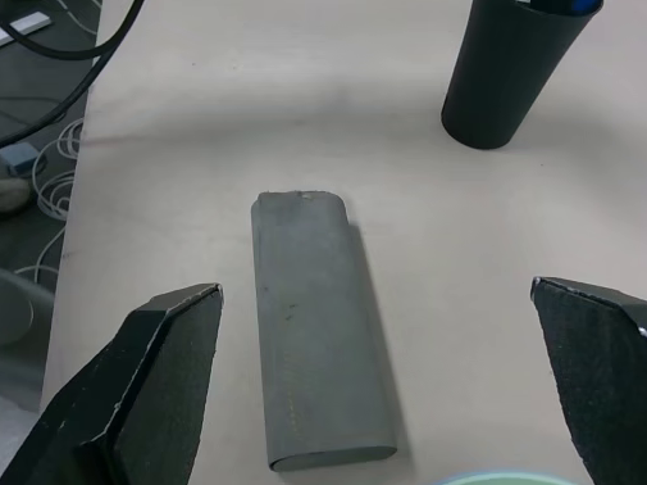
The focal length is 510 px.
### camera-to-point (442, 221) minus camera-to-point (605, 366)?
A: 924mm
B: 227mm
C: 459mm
B

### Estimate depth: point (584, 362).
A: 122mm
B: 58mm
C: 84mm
C

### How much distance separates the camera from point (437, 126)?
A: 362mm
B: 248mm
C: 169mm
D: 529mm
A

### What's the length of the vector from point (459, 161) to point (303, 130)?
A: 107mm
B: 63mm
A

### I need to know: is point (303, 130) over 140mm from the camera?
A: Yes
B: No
A

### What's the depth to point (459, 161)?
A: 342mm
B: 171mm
A

